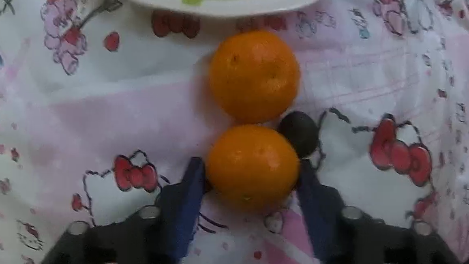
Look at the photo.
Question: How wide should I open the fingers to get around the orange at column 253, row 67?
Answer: roughly 4.2 cm

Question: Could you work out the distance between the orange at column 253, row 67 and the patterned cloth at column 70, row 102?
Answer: roughly 9.5 cm

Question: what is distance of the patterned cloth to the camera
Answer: roughly 10.5 cm

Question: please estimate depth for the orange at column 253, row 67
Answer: roughly 10.7 cm

